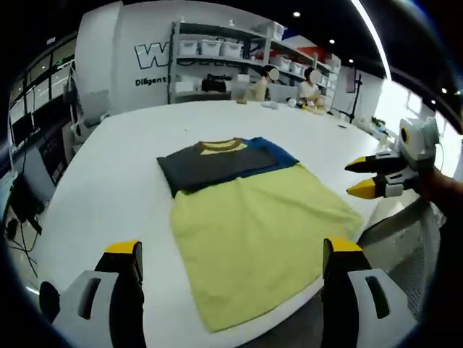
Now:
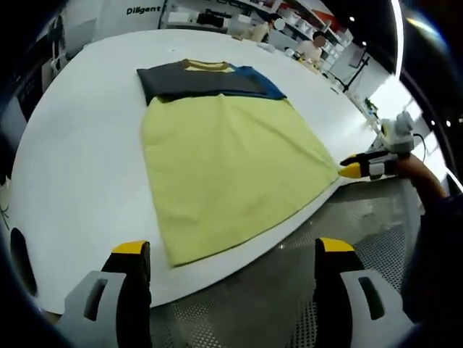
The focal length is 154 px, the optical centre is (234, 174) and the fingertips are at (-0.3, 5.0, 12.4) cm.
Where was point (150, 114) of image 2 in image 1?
[177, 208]
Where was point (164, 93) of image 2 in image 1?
[187, 185]
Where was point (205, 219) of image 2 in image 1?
[236, 296]
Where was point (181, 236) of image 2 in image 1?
[216, 310]
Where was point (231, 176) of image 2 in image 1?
[256, 257]
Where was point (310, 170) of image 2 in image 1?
[330, 230]
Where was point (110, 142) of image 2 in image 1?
[143, 234]
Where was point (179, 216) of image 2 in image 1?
[212, 296]
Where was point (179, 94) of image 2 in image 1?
[200, 185]
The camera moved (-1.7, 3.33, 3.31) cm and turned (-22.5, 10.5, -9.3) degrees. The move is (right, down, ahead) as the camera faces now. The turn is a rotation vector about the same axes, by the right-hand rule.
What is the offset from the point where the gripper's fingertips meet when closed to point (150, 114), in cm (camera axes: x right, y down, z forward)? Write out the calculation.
In image 1: (177, 208)
Lens distortion: too large to triangulate
Estimated depth: about 19.5 cm
Right of the camera: about -12.7 cm
Down from the camera: about -8.9 cm
Offset = (right, down, depth) - fingertips = (-12.7, -8.9, 19.5) - (-0.3, 5.0, 12.4) = (-12.4, -13.9, 7.1) cm
Between the fingers? no
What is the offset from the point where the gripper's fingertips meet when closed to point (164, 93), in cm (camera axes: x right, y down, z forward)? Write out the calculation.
In image 1: (187, 185)
Lens distortion: too large to triangulate
Estimated depth: about 21.3 cm
Right of the camera: about -11.8 cm
Down from the camera: about -13.6 cm
Offset = (right, down, depth) - fingertips = (-11.8, -13.6, 21.3) - (-0.3, 5.0, 12.4) = (-11.5, -18.6, 8.9) cm
Between the fingers? no
